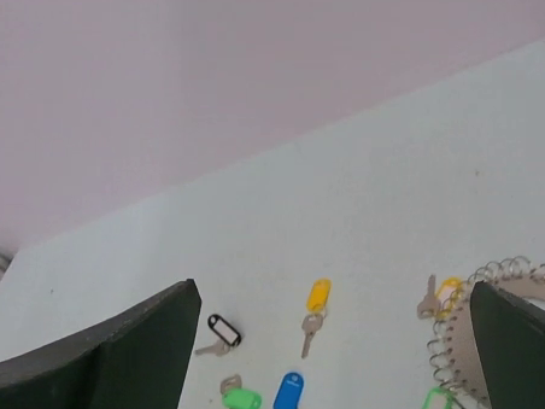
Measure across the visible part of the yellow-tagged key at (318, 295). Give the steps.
True size: about 4.2 cm
Edge pixels: (314, 313), (322, 279)
Size in the image = sqrt((322 - 314)^2 + (313 - 279)^2) = 35 px
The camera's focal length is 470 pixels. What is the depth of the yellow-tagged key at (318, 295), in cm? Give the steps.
Depth = focal length * true size / size in the image = 470 * 4.2 / 35 = 56.4 cm
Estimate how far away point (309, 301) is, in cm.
54.5
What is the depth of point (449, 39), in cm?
68.5
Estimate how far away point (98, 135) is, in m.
0.780
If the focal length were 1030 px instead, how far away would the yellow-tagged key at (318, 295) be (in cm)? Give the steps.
Depth = focal length * true size / size in the image = 1030 * 4.2 / 35 = 123.6 cm
